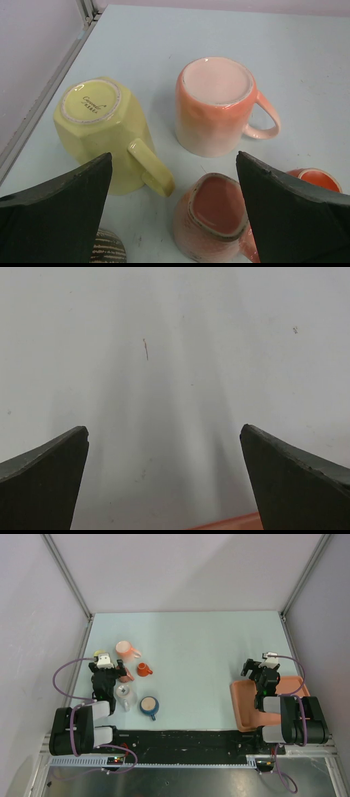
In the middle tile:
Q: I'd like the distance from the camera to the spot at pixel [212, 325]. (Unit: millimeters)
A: Its depth is about 258 mm.
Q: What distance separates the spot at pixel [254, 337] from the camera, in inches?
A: 9.8 in or so.
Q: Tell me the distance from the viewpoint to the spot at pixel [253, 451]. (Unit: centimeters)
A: It's roughly 13.0 cm from the lens.
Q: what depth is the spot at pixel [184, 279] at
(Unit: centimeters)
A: Around 29.0 cm.
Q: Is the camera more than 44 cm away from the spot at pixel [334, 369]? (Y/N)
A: N
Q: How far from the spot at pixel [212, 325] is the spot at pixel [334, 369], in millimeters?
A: approx 113 mm
